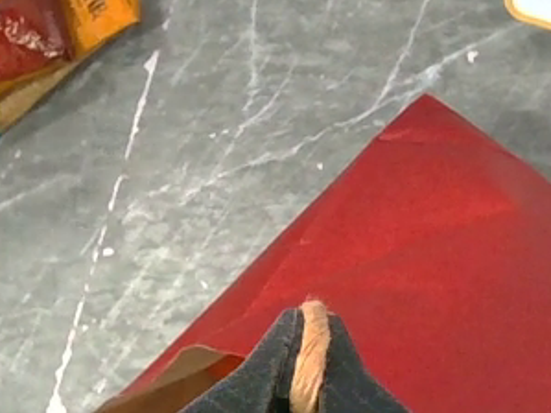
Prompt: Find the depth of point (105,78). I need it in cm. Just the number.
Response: 62.9

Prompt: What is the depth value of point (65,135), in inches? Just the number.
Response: 24.5

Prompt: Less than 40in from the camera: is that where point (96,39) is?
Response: yes

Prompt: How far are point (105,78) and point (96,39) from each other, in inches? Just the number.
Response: 1.4

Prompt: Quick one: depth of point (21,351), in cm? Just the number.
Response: 56.8

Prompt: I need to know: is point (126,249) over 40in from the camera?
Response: no

